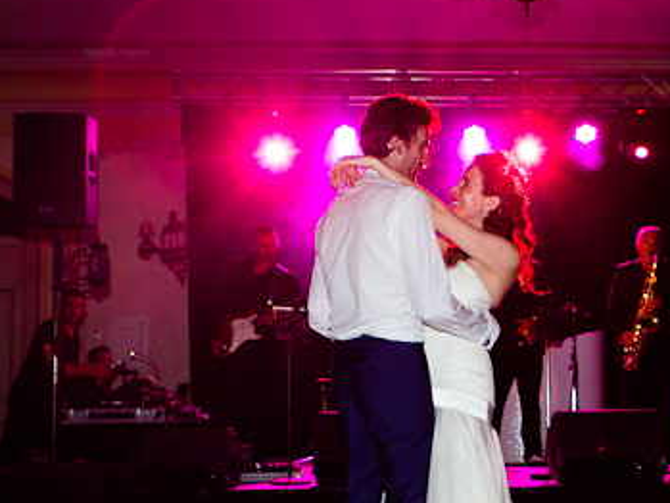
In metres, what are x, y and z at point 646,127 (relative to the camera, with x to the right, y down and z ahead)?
(2.58, -1.03, 8.79)

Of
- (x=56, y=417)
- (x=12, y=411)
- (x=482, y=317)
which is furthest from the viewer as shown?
(x=12, y=411)

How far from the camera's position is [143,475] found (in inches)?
218

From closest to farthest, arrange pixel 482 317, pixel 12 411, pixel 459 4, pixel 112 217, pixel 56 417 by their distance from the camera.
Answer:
1. pixel 482 317
2. pixel 56 417
3. pixel 12 411
4. pixel 459 4
5. pixel 112 217

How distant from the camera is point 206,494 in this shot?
5.32m

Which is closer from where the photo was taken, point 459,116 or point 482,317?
point 482,317

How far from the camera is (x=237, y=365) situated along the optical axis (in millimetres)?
7845

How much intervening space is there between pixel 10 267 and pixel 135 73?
1.96m

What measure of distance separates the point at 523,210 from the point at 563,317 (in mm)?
2394

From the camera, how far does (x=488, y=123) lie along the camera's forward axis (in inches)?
351

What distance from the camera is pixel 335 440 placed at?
17.8ft

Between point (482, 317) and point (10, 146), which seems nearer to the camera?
point (482, 317)

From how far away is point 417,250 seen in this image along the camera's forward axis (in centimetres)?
266

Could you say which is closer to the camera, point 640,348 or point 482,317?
point 482,317

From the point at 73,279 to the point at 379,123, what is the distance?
19.4ft

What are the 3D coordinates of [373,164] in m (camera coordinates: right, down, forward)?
(0.10, -0.22, 2.75)

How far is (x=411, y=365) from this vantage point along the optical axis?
2.69 meters

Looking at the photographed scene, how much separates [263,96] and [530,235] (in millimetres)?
5831

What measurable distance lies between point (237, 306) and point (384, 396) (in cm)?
618

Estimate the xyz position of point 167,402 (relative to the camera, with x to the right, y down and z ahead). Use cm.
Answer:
(-99, 91, 663)

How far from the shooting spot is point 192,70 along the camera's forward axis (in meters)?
8.99

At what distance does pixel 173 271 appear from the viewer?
9168 millimetres

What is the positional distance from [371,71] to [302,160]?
3.02ft
